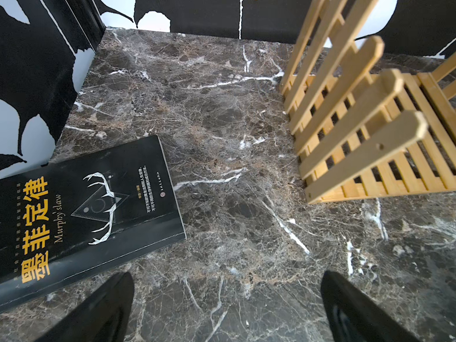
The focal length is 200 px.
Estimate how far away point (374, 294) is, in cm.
24.1
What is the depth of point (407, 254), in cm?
26.0
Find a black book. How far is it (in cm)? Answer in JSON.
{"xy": [88, 212], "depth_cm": 24.5}
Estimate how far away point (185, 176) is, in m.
0.287
